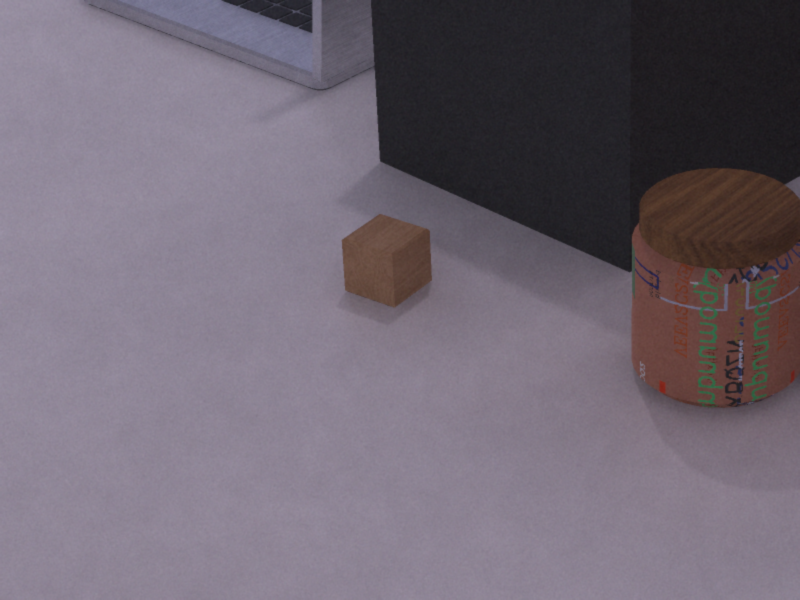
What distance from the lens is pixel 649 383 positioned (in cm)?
119.1

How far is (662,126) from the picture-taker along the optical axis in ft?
4.179

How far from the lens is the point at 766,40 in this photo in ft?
4.311

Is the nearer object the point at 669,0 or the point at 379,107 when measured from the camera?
the point at 669,0

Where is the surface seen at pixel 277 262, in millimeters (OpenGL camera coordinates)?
(-69, 21, -1328)

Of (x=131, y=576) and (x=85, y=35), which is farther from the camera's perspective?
(x=85, y=35)

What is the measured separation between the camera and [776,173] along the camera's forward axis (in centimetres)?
136.8

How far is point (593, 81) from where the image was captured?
1.261 m

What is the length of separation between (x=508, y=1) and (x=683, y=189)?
6.76 inches

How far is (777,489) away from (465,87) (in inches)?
13.22

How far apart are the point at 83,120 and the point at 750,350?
520 mm

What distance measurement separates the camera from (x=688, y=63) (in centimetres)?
127.0

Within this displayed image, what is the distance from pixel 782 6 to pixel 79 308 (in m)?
0.423

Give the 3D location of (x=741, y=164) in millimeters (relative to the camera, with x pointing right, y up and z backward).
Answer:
(193, 77, -1339)

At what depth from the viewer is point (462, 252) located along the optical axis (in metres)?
1.328

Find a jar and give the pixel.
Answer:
(717, 287)

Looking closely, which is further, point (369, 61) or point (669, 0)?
point (369, 61)

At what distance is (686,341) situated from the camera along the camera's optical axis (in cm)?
116.1
